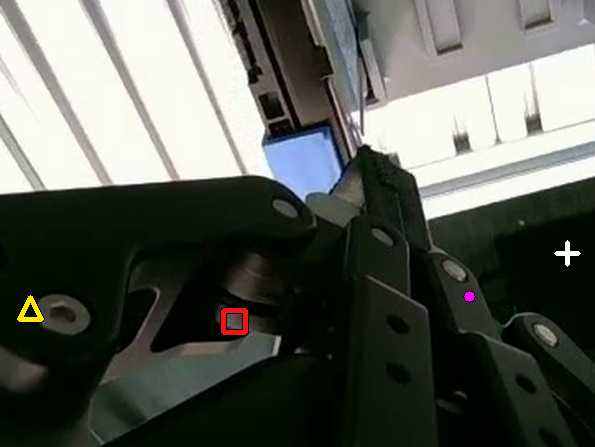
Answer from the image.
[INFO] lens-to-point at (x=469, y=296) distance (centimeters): 12
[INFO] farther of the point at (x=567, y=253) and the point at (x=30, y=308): point at (x=567, y=253)
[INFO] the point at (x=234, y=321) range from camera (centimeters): 11
